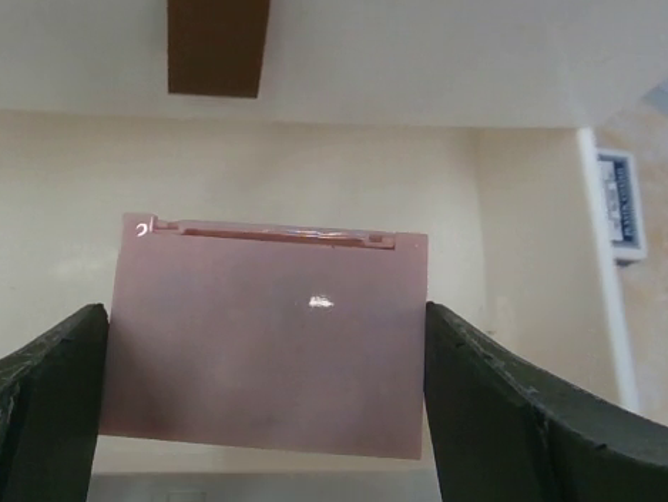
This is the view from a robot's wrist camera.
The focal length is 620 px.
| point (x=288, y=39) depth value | 13.4 cm |
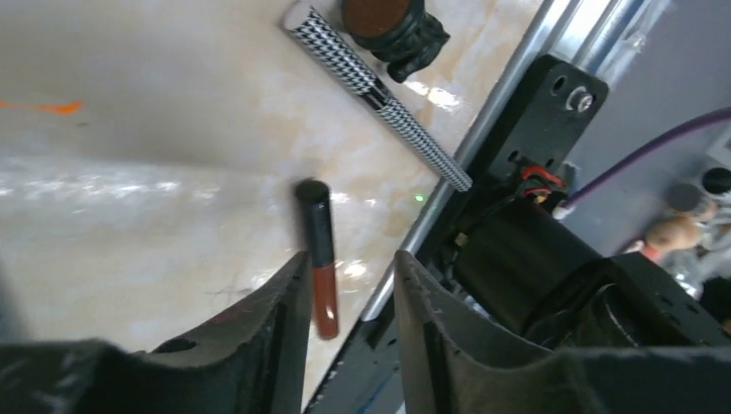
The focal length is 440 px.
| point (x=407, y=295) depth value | 11.0 cm |
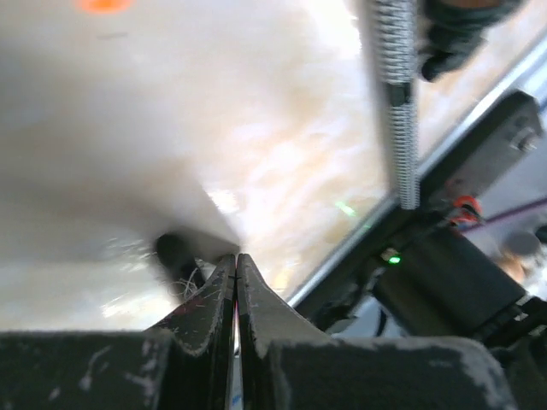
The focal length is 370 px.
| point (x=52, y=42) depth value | 6.1 cm |
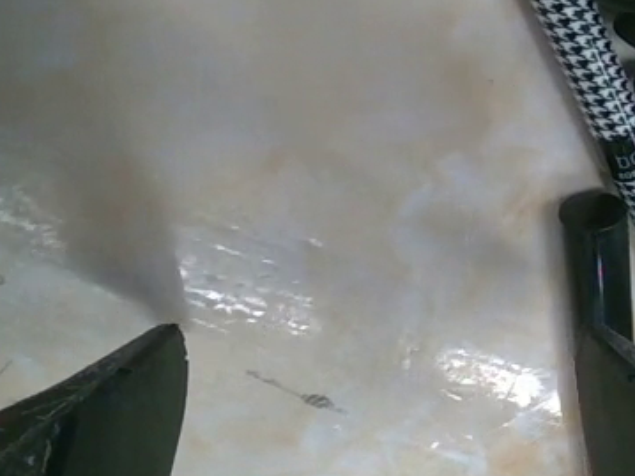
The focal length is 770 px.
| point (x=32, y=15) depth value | 12.0 cm |
